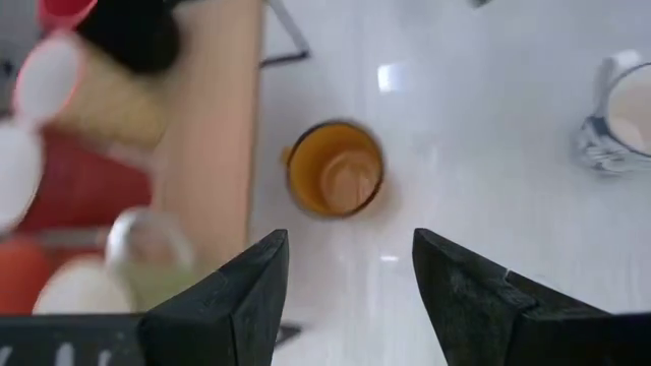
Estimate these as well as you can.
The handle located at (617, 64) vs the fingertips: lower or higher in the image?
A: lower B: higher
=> B
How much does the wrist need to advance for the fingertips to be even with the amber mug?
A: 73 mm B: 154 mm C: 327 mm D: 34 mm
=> C
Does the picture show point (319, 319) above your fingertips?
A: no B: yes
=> A
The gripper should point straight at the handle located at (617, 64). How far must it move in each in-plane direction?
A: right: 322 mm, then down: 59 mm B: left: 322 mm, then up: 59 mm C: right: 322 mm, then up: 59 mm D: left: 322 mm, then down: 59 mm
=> C
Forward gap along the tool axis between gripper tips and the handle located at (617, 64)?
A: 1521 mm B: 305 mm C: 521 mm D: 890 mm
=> B
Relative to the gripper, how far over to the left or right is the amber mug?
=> left: 5 mm
